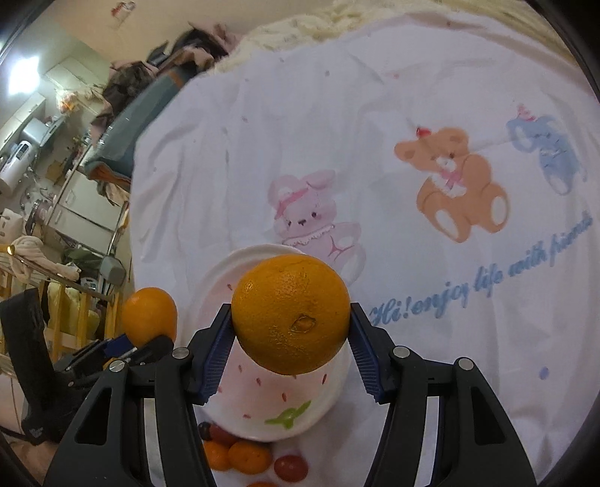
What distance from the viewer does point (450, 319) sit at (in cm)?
13.8

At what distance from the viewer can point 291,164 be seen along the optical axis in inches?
11.31

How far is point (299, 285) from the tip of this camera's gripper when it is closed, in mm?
37

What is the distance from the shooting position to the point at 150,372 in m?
0.06

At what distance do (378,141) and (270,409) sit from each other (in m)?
0.30

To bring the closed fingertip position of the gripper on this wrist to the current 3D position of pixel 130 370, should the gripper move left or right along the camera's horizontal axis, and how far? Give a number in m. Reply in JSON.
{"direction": "left", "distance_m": 0.060}

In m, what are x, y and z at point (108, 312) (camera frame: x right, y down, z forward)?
(-1.206, 0.416, 1.132)

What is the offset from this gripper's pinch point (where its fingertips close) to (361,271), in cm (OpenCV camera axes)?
(6.1, -1.7, 6.8)

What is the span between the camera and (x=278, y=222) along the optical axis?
26.5 centimetres

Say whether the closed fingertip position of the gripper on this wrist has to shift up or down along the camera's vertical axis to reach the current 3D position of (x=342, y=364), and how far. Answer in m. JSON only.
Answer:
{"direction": "down", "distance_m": 0.054}

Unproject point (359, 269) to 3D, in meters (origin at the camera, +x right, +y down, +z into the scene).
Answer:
(0.061, 0.017, 0.199)

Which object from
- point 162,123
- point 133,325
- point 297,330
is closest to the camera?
point 297,330

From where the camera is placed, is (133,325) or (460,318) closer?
(460,318)

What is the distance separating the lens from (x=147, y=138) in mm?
407

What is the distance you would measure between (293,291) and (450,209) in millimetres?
165

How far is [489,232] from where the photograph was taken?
147mm

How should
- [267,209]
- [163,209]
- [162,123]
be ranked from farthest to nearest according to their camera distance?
[162,123]
[163,209]
[267,209]

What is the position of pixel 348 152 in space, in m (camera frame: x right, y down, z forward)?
(0.066, -0.112, 0.246)

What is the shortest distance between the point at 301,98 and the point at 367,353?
0.38m

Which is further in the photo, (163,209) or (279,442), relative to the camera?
(163,209)

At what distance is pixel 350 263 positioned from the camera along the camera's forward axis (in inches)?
8.11

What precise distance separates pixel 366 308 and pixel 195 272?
217 millimetres

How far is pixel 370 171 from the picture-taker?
22.2 centimetres

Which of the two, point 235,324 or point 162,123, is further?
point 162,123

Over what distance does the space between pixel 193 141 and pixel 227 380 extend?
464mm

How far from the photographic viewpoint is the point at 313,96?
0.32 meters

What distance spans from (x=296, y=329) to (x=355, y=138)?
0.24 metres
